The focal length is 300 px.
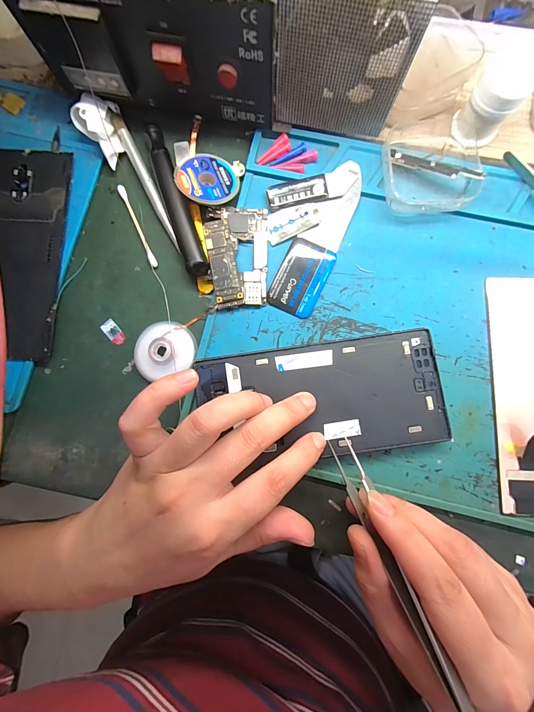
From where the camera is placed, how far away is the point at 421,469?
0.669 ft

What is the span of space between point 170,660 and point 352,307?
29.6 centimetres

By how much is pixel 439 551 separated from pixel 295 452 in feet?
0.275

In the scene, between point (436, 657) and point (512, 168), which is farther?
point (512, 168)

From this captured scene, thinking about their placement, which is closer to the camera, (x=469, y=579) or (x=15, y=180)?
(x=469, y=579)

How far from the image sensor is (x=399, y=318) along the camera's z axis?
0.712ft

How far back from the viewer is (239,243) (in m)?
0.222

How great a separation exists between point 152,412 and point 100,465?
95 millimetres

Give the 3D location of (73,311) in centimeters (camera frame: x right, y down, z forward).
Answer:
(-14.3, -3.3, 22.4)

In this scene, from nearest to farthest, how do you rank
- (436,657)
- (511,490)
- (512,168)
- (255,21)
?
(436,657), (255,21), (511,490), (512,168)

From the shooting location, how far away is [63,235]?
0.746ft

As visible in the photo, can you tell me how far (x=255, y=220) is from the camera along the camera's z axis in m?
0.224

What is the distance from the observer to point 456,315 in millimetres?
216

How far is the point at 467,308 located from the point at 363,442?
0.399 feet

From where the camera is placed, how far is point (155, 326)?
21.9cm

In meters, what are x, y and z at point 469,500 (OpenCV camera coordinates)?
(0.134, 0.095, 0.200)

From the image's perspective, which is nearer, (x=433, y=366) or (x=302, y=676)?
(x=433, y=366)

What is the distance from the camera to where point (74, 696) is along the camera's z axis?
0.192 m

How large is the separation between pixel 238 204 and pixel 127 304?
11.3cm

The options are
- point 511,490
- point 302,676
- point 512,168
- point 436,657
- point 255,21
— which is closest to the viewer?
point 436,657

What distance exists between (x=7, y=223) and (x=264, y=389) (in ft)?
0.741

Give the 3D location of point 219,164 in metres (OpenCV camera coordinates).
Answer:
(-0.036, -0.144, 0.227)

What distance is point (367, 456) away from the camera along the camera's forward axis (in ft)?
0.674
